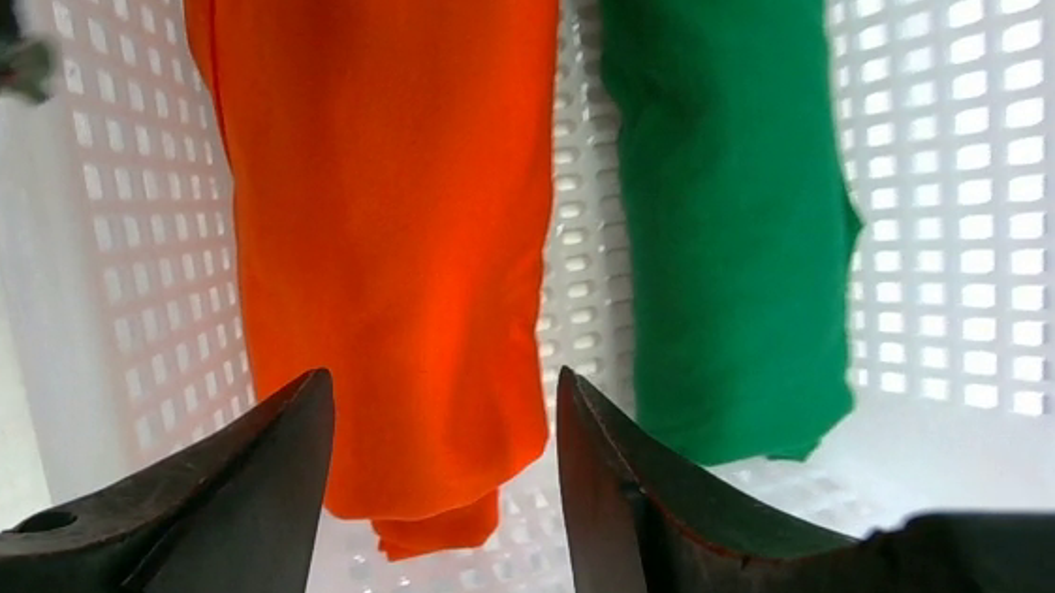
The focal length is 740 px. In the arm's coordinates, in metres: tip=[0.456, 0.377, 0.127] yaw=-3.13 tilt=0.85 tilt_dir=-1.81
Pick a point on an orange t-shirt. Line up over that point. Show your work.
Orange t-shirt: pixel (369, 132)
Going straight down, the gripper lands at: (404, 385)
Error right in the picture: about -0.008 m
Error up in the picture: about 0.059 m
Picture right, in the arm's axes = (cos(yaw), sin(yaw)) = (cos(-3.13), sin(-3.13)) = (-1.000, -0.012)
Picture up, in the arm's axes = (-sin(yaw), cos(yaw)) = (0.012, -1.000)
Move = error right * picture right + error up * picture up = -0.008 * (-1.000, -0.012) + 0.059 * (0.012, -1.000) = (0.009, -0.059) m
Goal = tip + move = (0.456, 0.377) + (0.009, -0.059) = (0.465, 0.318) m
Distance to move = sqrt(0.009^2 + (-0.059)^2) = 0.060 m
Lined up before the move (within 0.02 m)? 0.060 >= 0.02, so no
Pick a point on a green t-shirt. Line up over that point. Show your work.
Green t-shirt: pixel (717, 132)
Going straight down, the gripper lands at: (404, 385)
Error right in the picture: about 0.069 m
Error up in the picture: about 0.059 m
Picture right, in the arm's axes = (cos(yaw), sin(yaw)) = (cos(-3.13), sin(-3.13)) = (-1.000, -0.012)
Picture up, in the arm's axes = (-sin(yaw), cos(yaw)) = (0.012, -1.000)
Move = error right * picture right + error up * picture up = 0.069 * (-1.000, -0.012) + 0.059 * (0.012, -1.000) = (-0.068, -0.060) m
Goal = tip + move = (0.456, 0.377) + (-0.068, -0.060) = (0.388, 0.317) m
Distance to move = sqrt((-0.068)^2 + (-0.060)^2) = 0.091 m
Lined up before the move (within 0.02 m)? 0.091 >= 0.02, so no
